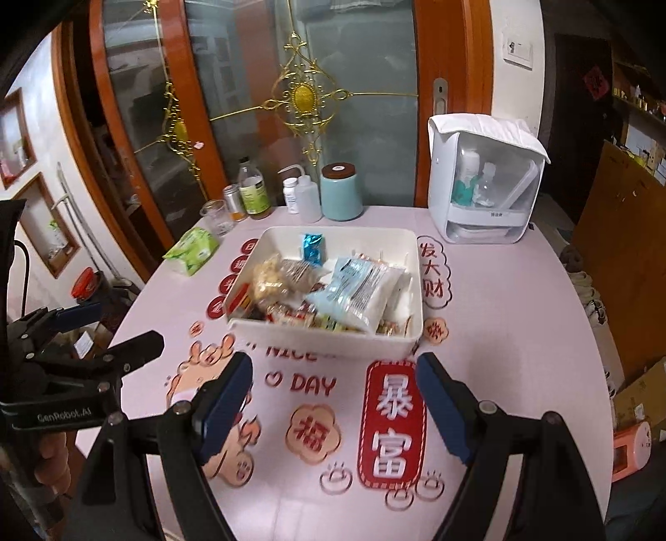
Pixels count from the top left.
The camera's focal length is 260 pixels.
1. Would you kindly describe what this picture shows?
Gripper arms reach toward a pink table with Chinese lettering and cartoon designs, which holds a container of packaged food, some bottles and a clear-fronted storage box, in front of wood-framed glass doors.
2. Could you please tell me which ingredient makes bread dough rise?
Yeast
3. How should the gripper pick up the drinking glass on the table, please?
Grip it gently around its sides and keep it upright so that it doesn't slip or crack.
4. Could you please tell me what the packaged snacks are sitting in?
A white rectangular bin
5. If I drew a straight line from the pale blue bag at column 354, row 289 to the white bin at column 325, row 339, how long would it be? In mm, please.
Around 88 mm
